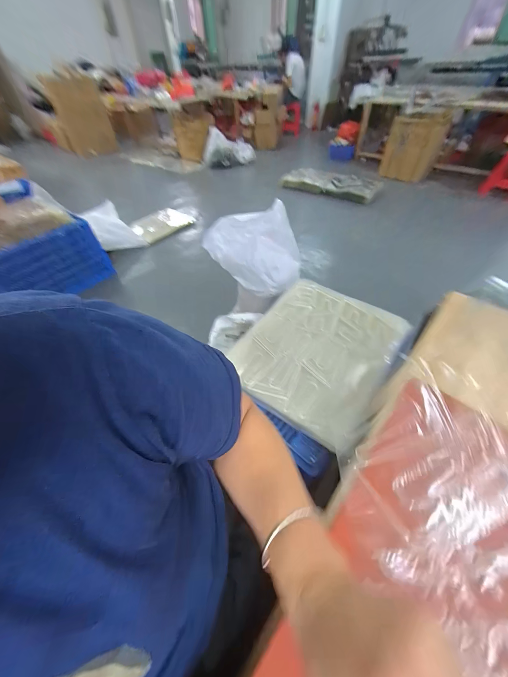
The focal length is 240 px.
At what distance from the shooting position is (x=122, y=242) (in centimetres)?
226.1

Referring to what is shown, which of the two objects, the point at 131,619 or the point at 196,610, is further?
the point at 196,610

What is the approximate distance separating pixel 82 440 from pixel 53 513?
0.038 m

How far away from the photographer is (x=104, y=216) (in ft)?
7.304

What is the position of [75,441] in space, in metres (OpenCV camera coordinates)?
(-0.094, 0.054, 0.126)

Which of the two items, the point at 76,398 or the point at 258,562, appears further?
the point at 258,562

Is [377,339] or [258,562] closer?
[258,562]

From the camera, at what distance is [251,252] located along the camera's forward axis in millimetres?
1105

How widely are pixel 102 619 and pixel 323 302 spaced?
3.006 feet

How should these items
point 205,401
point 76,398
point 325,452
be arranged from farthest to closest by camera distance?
1. point 325,452
2. point 205,401
3. point 76,398

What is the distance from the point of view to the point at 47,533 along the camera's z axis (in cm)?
12.3

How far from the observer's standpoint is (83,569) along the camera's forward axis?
135 mm

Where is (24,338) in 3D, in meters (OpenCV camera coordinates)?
(-0.115, 0.000, 0.120)

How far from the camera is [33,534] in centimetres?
12.0

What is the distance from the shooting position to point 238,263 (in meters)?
1.161

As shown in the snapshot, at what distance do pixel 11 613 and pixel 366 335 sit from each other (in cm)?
87.3

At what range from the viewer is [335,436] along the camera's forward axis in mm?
624

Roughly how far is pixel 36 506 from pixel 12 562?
2.5 cm

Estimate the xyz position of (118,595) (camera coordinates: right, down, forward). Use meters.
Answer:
(-0.086, 0.164, 0.152)

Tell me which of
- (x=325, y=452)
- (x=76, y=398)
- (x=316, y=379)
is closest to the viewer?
(x=76, y=398)

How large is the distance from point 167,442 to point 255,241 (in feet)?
3.384

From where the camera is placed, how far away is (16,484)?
11.4cm
